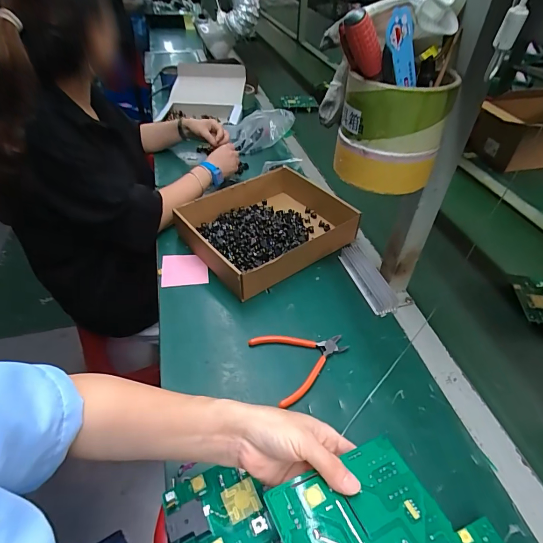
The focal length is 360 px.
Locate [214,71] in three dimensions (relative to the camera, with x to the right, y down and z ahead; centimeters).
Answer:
(-18.5, -64.7, 116.5)

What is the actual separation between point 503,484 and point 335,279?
376 millimetres

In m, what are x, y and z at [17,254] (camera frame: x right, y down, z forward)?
(-1.188, -0.080, 1.682)

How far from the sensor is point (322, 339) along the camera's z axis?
0.575 meters

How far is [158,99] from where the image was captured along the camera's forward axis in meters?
1.256

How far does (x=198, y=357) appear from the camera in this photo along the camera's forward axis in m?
0.556

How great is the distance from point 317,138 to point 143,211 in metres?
0.742

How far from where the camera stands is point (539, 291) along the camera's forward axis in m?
0.643

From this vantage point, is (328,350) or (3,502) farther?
(328,350)

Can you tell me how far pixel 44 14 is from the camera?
55.9cm

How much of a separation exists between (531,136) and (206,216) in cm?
86.9

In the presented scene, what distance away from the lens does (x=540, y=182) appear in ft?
3.190

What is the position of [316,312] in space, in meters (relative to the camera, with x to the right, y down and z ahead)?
(0.076, 0.070, 0.614)

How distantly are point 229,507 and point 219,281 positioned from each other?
0.404 meters

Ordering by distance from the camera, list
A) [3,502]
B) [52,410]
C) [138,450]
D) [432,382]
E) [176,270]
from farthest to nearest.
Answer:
[176,270] → [432,382] → [138,450] → [52,410] → [3,502]

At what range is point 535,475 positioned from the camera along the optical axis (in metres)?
0.442

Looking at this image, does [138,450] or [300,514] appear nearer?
[300,514]

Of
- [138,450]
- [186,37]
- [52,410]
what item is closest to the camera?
[52,410]

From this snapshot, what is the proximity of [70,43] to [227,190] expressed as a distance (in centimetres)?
36.5

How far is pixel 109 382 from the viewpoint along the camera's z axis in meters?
0.340

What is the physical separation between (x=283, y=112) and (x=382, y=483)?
3.630ft

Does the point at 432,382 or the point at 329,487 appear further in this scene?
the point at 432,382

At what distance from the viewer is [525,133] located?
0.943 meters
